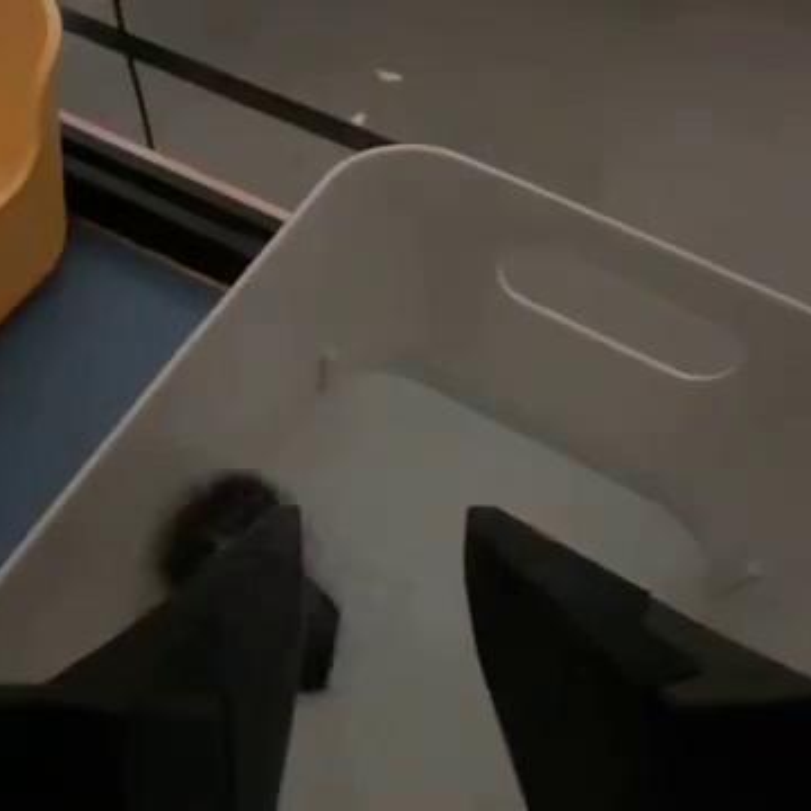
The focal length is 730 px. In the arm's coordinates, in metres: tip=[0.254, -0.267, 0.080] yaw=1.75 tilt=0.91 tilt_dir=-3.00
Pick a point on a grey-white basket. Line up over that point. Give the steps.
Grey-white basket: at (654, 451)
Going straight down, the gripper lands at: (346, 662)
Gap right in the picture: about 0.083 m
Gap up in the picture: about 0.053 m
Picture right, in the arm's axes = (cos(yaw), sin(yaw)) = (cos(1.75), sin(1.75)) = (-0.178, 0.984)
Picture up, in the arm's axes = (-sin(yaw), cos(yaw)) = (-0.984, -0.178)
Move = gap right * picture right + gap up * picture up = 0.083 * (-0.178, 0.984) + 0.053 * (-0.984, -0.178) = (-0.067, 0.072) m
Goal = tip + move = (0.254, -0.267) + (-0.067, 0.072) = (0.187, -0.195) m
Length of the move = sqrt((-0.067)^2 + 0.072^2) = 0.098 m
Lined up before the move (within 0.02 m)? 0.098 >= 0.02, so no
